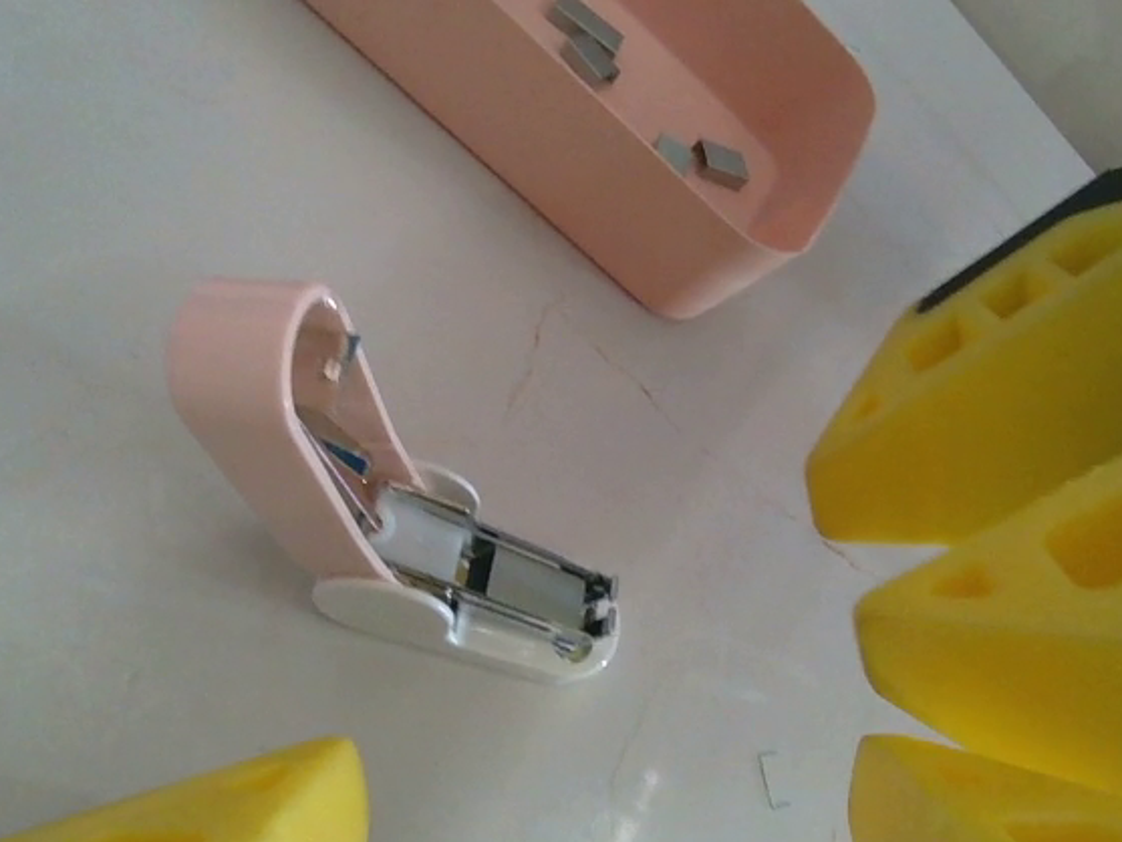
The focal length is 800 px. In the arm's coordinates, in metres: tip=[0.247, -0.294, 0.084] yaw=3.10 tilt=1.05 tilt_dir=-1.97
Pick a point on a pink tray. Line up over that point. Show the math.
Pink tray: pixel (615, 194)
Where the gripper would land: (416, 826)
Offset right in the picture ≈ 0.027 m
Offset up in the picture ≈ 0.149 m
Picture right, in the arm's axes = (cos(yaw), sin(yaw)) = (cos(3.10), sin(3.10)) = (-0.999, 0.042)
Picture up, in the arm's axes = (-sin(yaw), cos(yaw)) = (-0.042, -0.999)
Move = offset right * picture right + offset up * picture up = 0.027 * (-0.999, 0.042) + 0.149 * (-0.042, -0.999) = (-0.033, -0.148) m
Target = tip + move = (0.247, -0.294) + (-0.033, -0.148) = (0.214, -0.442) m
Distance to move = sqrt((-0.033)^2 + (-0.148)^2) = 0.152 m
Lined up before moving (within 0.02 m)? 0.152 >= 0.02, so no
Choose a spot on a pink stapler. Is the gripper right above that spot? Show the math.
Pink stapler: pixel (393, 526)
Where the gripper would land: (416, 826)
Offset right in the picture ≈ -0.017 m
Offset up in the picture ≈ 0.048 m
Picture right, in the arm's axes = (cos(yaw), sin(yaw)) = (cos(3.10), sin(3.10)) = (-0.999, 0.042)
Picture up, in the arm's axes = (-sin(yaw), cos(yaw)) = (-0.042, -0.999)
Move = offset right * picture right + offset up * picture up = -0.017 * (-0.999, 0.042) + 0.048 * (-0.042, -0.999) = (0.015, -0.049) m
Target = tip + move = (0.247, -0.294) + (0.015, -0.049) = (0.262, -0.343) m
Distance to move = sqrt(0.015^2 + (-0.049)^2) = 0.051 m
Lined up (within 0.02 m)? 0.051 >= 0.02, so no
